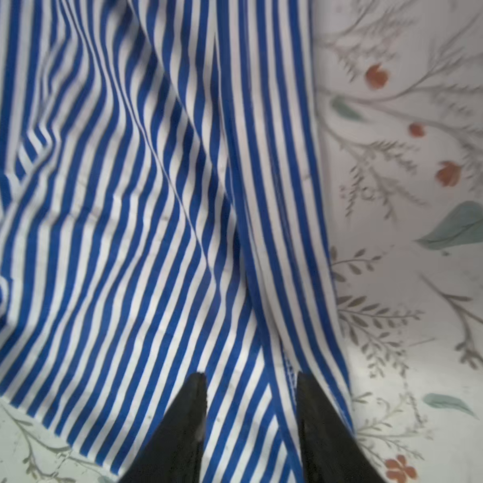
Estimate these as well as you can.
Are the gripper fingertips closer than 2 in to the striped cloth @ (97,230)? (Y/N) N.
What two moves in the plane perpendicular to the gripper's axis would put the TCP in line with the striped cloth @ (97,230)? Left 3.1 in, up 1.0 in.
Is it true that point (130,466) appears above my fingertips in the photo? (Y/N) N.
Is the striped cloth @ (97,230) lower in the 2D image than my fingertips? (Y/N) N.
